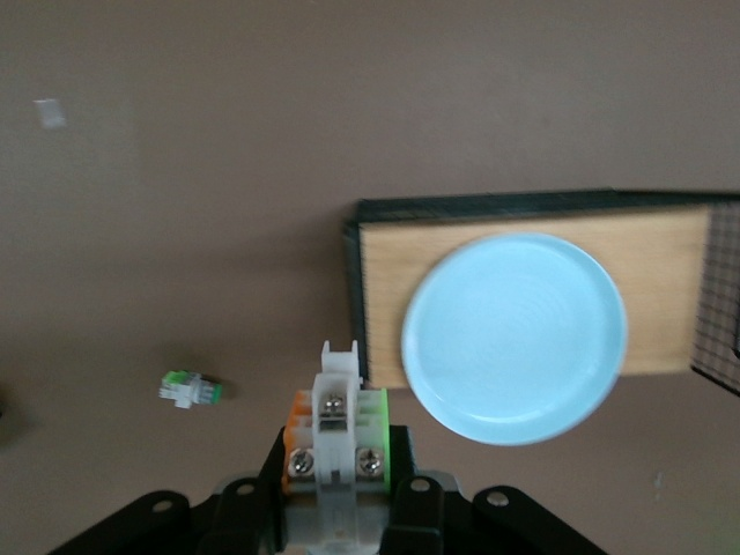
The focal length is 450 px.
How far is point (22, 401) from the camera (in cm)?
57.1
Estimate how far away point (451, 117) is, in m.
0.497
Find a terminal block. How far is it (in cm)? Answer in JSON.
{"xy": [335, 416], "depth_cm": 12.4}
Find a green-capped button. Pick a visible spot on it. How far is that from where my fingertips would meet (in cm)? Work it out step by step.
Where the fingertips would meet: pixel (345, 451), depth ≈ 16.4 cm
Green-capped button: pixel (191, 391), depth ≈ 53.1 cm
Forward = object depth - fingertip depth = 53.1 - 16.4 = 36.7 cm
Right of the fingertips ≈ -20.7 cm
Down from the fingertips ≈ 6.7 cm
Straight-line distance = √(forward² + right² + down²) = √(36.7² + (-20.7)² + 6.7²) = 42.7 cm
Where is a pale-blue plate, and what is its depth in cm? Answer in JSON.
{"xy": [515, 339], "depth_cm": 38.7}
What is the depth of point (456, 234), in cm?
36.6
